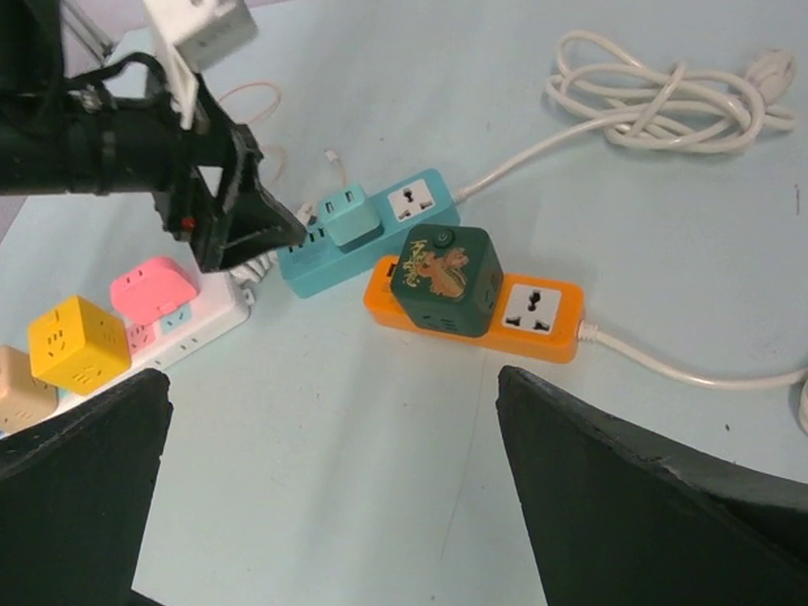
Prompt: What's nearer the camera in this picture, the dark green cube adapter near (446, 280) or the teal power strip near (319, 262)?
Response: The dark green cube adapter.

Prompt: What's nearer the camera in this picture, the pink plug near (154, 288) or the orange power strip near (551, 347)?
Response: The orange power strip.

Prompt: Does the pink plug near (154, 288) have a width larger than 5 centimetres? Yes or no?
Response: Yes.

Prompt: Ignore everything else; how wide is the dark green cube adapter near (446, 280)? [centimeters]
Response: 7.2 centimetres.

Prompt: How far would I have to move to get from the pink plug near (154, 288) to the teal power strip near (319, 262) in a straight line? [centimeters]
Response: 14.6 centimetres.

